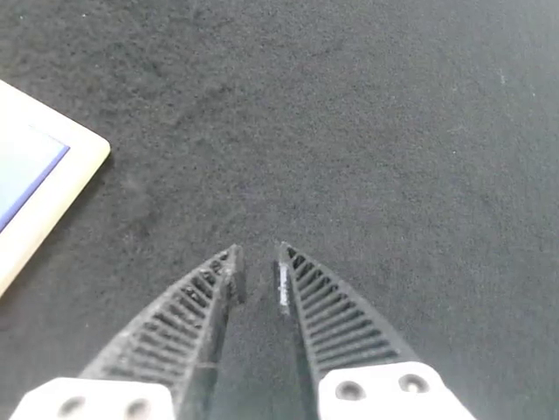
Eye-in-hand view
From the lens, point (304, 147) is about 200 mm away.
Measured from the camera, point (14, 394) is 131 mm away.
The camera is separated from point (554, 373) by 201 mm.
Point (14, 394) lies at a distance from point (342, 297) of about 114 mm.
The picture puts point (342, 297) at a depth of 107 mm.
